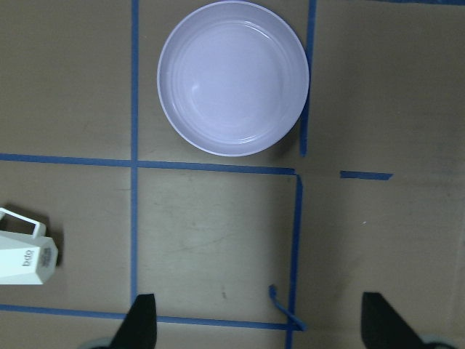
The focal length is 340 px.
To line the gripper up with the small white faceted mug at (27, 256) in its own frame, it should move 29.0 cm left and 8.1 cm down.
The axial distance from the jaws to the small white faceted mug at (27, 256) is 28.4 cm.
